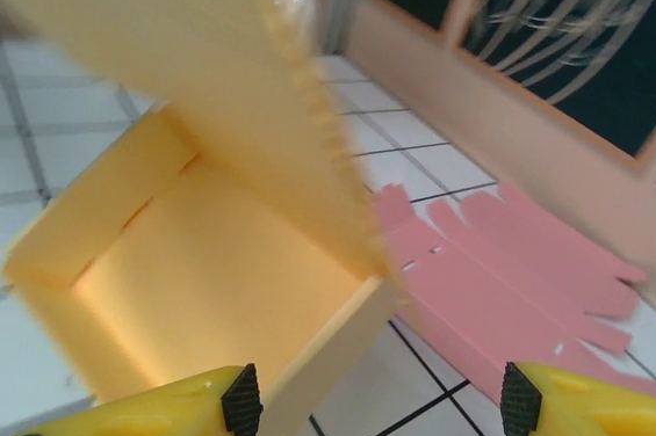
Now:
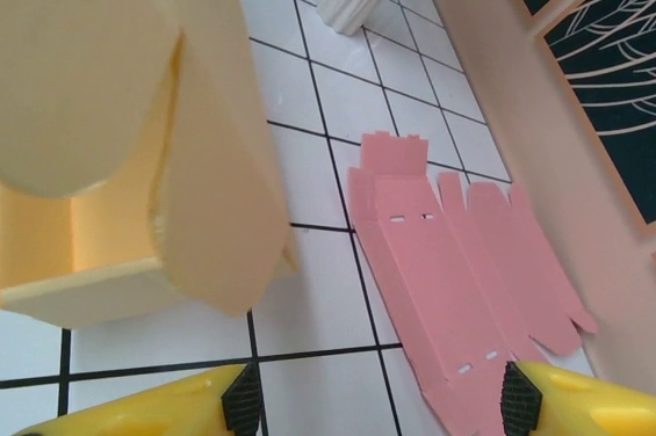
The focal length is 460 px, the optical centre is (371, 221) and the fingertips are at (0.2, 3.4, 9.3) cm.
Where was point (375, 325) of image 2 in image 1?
[435, 374]
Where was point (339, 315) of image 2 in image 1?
[400, 380]
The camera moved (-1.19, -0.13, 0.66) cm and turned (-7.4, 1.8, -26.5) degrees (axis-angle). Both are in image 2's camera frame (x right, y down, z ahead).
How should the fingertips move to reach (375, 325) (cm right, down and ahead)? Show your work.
Same point in image 1: (435, 374)
Lens distortion: small
Without the rotation = (435, 374) rotated by (7.4, -1.8, 26.5) degrees = (360, 321)
Shift in x = 360 - 375 = -15 px
Pixels from centre = 360 - 371 = -11 px
Depth = (focal length * move right - pixels from centre * move ahead) / shift = (460 * (-1.19) - (-11) * 0.66) / (-15) = (-547.4 - (-7.26)) / (-15) = -540.14 / (-15) = 36.0 cm
Right of the camera = (x - centre x) * depth / focal length = (375 - 371) * 36.0 / 460 = 0.3 cm
Down from the camera = (y - centre y) * depth / focal length = (325 - 221) * 36.0 / 460 = 8.1 cm
Offset = (right, down, depth) - fingertips = (0.3, 8.1, 36.0) - (0.2, 3.4, 9.3) = (0.1, 4.7, 26.7) cm
Would the fingertips close on that exact spot? no
